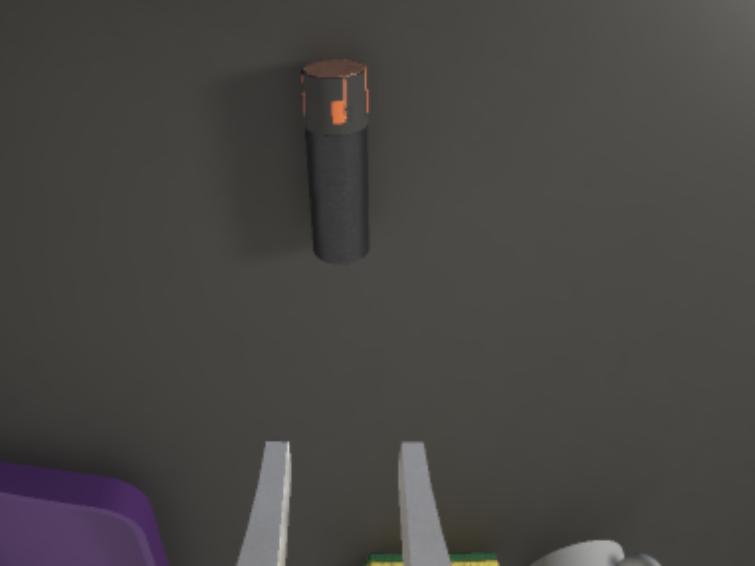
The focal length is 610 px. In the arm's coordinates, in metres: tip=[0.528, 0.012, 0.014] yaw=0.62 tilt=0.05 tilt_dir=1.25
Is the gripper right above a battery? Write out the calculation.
Battery: at (337, 159)
Where the gripper would land: (333, 209)
Error right in the picture ≈ 0.001 m
Error up in the picture ≈ 0.019 m
Picture right, in the arm's axes = (cos(yaw), sin(yaw)) = (cos(0.62), sin(0.62)) = (0.814, 0.581)
Picture up, in the arm's axes = (-sin(yaw), cos(yaw)) = (-0.581, 0.814)
Move = error right × picture right + error up × picture up = 0.001 × (0.814, 0.581) + 0.019 × (-0.581, 0.814) = (-0.010, 0.016) m
Goal = tip + move = (0.528, 0.012) + (-0.010, 0.016) = (0.518, 0.028) m
Length of the move = √((-0.010)² + 0.016²) = 0.019 m
Lined up (within 0.02 m)? 0.019 < 0.02, so yes
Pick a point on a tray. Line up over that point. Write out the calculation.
Tray: at (48, 545)
Where the gripper would land: (333, 209)
Error right in the picture ≈ -0.211 m
Error up in the picture ≈ -0.287 m
Picture right, in the arm's axes = (cos(yaw), sin(yaw)) = (cos(0.62), sin(0.62)) = (0.814, 0.581)
Picture up, in the arm's axes = (-sin(yaw), cos(yaw)) = (-0.581, 0.814)
Move = error right × picture right + error up × picture up = -0.211 × (0.814, 0.581) + (-0.287) × (-0.581, 0.814) = (-0.005, -0.356) m
Goal = tip + move = (0.528, 0.012) + (-0.005, -0.356) = (0.523, -0.344) m
Length of the move = √((-0.005)² + (-0.356)²) = 0.356 m
Lined up already (within 0.02 m)? 0.356 ≥ 0.02, so no
